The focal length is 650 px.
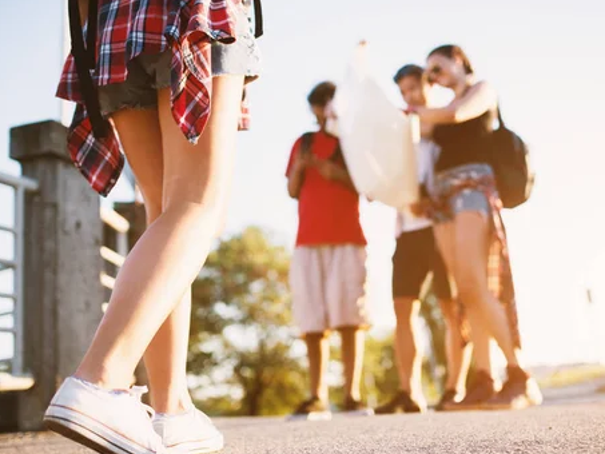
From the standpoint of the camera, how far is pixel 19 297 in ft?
12.6

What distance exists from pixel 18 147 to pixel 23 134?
9 cm

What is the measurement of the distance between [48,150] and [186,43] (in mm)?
2748

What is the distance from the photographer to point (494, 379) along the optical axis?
3663 millimetres

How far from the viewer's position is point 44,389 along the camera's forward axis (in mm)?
3781

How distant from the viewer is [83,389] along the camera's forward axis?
125 cm

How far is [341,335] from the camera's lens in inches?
180

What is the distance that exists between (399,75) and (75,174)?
7.58 feet

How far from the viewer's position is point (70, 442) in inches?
112

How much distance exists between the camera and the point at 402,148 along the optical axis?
429 cm

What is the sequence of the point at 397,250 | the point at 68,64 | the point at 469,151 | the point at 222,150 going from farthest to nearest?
the point at 397,250
the point at 469,151
the point at 68,64
the point at 222,150

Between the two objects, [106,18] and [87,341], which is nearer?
[106,18]

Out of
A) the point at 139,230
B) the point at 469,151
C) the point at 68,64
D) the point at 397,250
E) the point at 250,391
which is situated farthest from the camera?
the point at 250,391

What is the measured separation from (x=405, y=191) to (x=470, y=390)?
1375 mm

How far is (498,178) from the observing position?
3.78 meters

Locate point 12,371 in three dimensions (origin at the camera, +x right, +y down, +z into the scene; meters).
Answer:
(-1.63, 0.82, 3.71)

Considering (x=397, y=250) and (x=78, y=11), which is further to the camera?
(x=397, y=250)

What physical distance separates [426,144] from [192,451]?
3180 mm

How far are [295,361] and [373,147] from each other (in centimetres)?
2869

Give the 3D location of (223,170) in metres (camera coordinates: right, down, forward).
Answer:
(-0.19, -0.14, 1.57)

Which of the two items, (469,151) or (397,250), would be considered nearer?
(469,151)

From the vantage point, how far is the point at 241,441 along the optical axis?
8.06 feet

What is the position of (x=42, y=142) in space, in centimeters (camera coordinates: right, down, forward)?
(-157, -51, 400)
